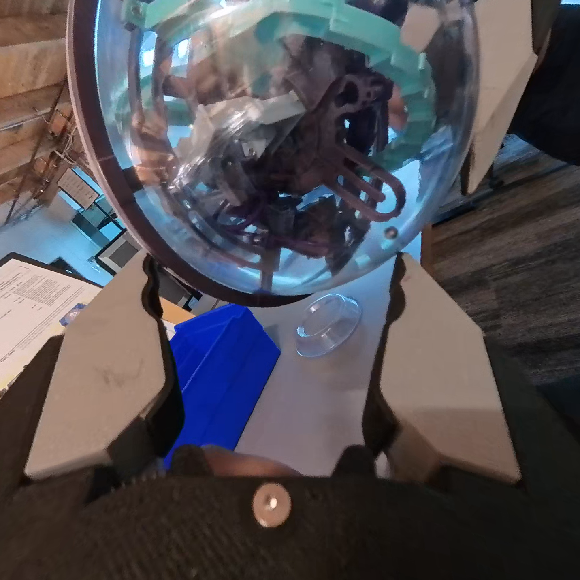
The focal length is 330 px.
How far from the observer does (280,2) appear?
0.08 m

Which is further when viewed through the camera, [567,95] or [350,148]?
[567,95]

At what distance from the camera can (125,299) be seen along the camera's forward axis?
0.10 m

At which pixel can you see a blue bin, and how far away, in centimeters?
[223, 372], 40.4 centimeters

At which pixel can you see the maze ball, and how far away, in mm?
(265, 90), 86 mm

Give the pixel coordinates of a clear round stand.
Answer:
(329, 323)

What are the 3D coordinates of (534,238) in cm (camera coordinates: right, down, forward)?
(100.2, -21.7, 138.4)

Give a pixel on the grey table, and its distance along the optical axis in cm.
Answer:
(308, 414), 36.1 cm

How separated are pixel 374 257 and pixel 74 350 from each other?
0.317 feet

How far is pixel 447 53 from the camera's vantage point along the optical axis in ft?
0.31

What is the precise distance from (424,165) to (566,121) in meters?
0.25

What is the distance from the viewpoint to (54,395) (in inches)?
2.72

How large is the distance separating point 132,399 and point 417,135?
106 mm

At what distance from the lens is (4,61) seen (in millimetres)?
3415

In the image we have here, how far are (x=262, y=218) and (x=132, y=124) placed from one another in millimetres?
45

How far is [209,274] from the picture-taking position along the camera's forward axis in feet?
0.35

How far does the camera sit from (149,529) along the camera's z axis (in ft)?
0.16

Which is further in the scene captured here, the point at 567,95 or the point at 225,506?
the point at 567,95

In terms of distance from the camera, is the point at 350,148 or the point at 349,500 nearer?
the point at 349,500

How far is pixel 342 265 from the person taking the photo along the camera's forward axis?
0.379 ft

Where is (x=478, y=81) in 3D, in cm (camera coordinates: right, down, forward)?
(6.2, -7.0, 10.9)
